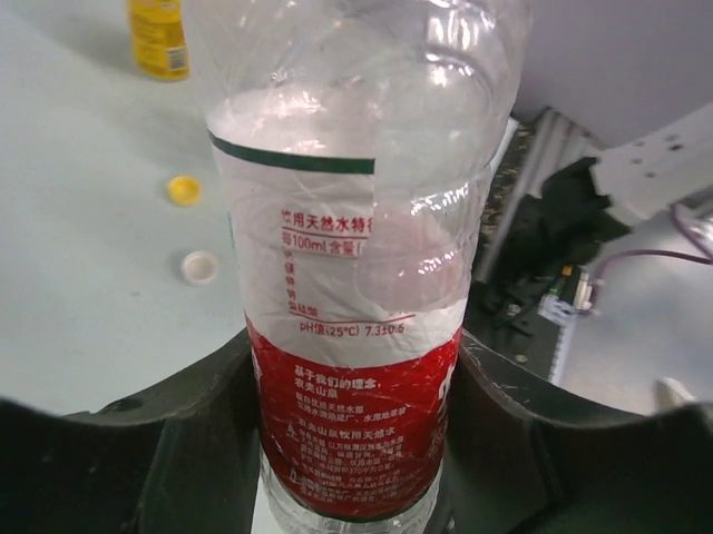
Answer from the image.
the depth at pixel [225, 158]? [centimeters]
Depth: 7.3 centimeters.

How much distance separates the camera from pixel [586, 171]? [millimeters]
Somewhere near 419 millimeters.

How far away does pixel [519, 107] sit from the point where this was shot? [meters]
Somewhere near 0.727 meters.

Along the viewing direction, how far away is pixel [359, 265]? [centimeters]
Depth: 7.3 centimeters.

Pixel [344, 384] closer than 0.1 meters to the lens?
yes

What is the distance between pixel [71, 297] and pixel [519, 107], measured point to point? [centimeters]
roughly 69.4 centimeters

